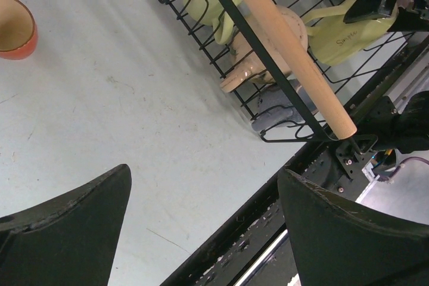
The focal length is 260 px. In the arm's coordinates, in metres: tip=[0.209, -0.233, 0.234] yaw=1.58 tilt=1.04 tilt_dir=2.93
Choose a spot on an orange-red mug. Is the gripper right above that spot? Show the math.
Orange-red mug: pixel (2, 26)
Going straight down, the gripper lands at: (149, 175)
Gap right in the image: about -0.177 m
Gap up in the image: about 0.175 m
Image right, in the arm's axes = (cos(yaw), sin(yaw)) = (cos(1.58), sin(1.58)) = (-0.009, 1.000)
Image up, in the arm's axes = (-sin(yaw), cos(yaw)) = (-1.000, -0.009)
Move = gap right * image right + gap up * image up = -0.177 * (-0.009, 1.000) + 0.175 * (-1.000, -0.009) = (-0.173, -0.179) m
New position = tip + move = (0.209, -0.233) + (-0.173, -0.179) = (0.036, -0.412) m
Length of the move = sqrt((-0.173)^2 + (-0.179)^2) = 0.249 m
Lined up (within 0.02 m)? 0.249 >= 0.02, so no
